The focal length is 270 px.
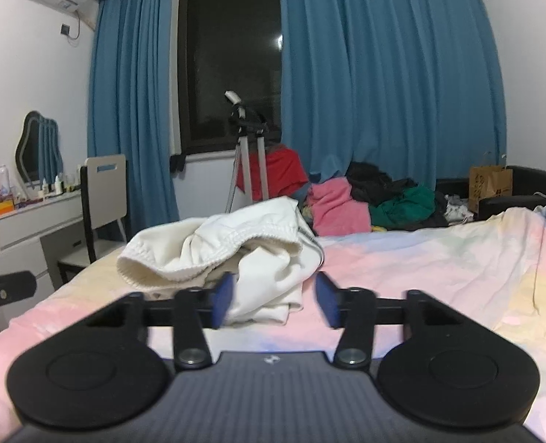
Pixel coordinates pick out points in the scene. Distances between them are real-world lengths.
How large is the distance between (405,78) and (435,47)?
40.4 centimetres

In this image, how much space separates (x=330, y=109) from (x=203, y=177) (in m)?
0.978

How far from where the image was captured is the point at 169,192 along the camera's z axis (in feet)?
5.982

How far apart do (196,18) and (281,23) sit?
0.687 metres

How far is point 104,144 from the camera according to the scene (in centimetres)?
177.0

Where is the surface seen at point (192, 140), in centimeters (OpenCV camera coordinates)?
(-58.8, -59.5, 188.1)

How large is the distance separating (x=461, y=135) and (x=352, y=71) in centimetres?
86.9

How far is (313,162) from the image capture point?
5.348 ft

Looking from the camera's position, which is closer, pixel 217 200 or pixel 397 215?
pixel 397 215

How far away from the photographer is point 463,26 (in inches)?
50.21

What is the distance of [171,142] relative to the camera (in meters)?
1.832

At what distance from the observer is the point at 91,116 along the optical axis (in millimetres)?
1709

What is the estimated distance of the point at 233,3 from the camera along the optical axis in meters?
1.597

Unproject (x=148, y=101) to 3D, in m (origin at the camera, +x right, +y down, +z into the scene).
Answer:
(-0.896, -0.867, 1.690)

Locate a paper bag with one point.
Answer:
(489, 187)

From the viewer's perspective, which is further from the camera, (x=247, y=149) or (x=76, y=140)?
(x=76, y=140)

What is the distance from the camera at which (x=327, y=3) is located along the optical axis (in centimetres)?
141.3
